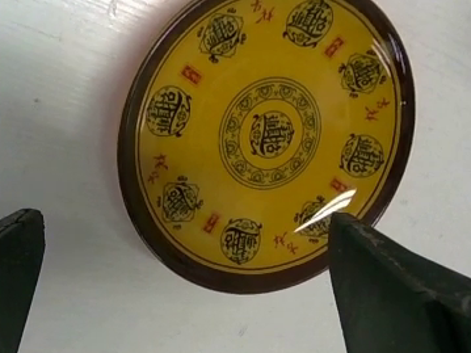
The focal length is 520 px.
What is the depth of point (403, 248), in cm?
11.1
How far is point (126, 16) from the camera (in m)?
0.225
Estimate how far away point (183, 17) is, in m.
0.207
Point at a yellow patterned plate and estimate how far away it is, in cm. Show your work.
Pixel: (268, 121)
Edge pixels: (146, 241), (384, 16)
Span in the image = √((384 − 146)² + (241 − 16)²) = 328 px
True span ≈ 15.0 cm
Distance from the camera = focal length × true span / span in the image = 520 × 15.0 / 328 = 23.8 cm
